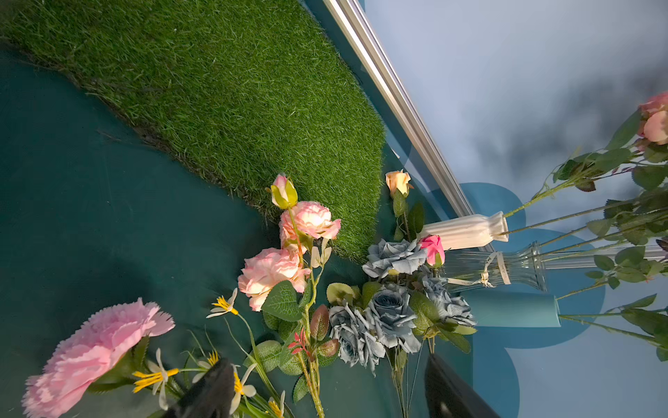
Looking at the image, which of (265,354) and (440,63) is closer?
(265,354)

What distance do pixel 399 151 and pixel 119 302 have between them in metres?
0.49

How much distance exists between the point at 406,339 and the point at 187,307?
26.6cm

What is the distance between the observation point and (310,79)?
1.101 feet

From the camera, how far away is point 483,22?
13.04 inches

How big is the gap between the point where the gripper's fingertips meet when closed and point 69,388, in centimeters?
15.3

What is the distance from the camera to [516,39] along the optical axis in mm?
336

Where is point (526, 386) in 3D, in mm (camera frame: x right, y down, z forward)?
(539, 409, 634)

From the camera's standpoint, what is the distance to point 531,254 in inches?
17.54

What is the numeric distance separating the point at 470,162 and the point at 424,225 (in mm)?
181

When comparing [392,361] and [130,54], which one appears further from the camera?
[392,361]

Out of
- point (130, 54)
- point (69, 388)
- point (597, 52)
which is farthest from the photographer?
point (597, 52)

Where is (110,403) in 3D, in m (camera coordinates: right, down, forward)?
(-0.159, 0.120, 0.168)

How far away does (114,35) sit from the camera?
0.19m

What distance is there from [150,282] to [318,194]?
0.665 ft

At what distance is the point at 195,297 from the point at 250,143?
0.16 metres

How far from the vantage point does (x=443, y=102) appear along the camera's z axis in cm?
43.3

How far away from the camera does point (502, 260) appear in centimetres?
47.1

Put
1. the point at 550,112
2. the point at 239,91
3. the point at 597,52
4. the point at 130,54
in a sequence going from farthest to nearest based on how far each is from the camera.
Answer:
the point at 550,112 → the point at 597,52 → the point at 239,91 → the point at 130,54

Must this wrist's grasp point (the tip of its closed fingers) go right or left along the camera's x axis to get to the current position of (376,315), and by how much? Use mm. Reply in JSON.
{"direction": "right", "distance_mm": 63}

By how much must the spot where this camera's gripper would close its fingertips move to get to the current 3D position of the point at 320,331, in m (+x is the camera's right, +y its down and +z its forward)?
(-0.011, 0.064, 0.173)

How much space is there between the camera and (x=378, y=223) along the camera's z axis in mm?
417

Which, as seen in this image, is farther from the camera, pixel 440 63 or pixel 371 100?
pixel 371 100

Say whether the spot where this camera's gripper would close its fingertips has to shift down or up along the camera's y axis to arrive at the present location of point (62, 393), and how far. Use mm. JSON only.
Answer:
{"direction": "down", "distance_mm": 35}

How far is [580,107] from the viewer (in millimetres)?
381

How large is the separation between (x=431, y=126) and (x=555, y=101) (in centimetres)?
18.8

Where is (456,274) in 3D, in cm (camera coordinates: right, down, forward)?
(28.0, 10.2, 51.7)
